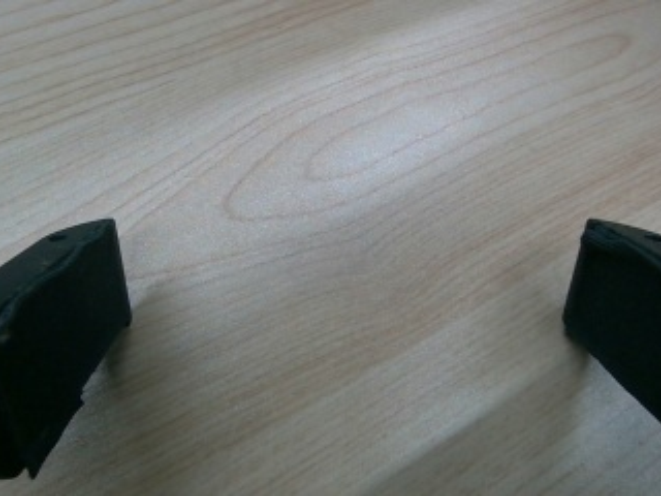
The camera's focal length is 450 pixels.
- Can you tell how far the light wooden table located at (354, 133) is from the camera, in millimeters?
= 127
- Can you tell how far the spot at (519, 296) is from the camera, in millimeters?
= 110
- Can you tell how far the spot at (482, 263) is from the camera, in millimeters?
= 113
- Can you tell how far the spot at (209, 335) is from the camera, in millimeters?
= 105
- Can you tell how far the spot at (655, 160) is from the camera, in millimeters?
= 126
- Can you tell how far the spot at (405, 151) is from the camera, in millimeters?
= 125
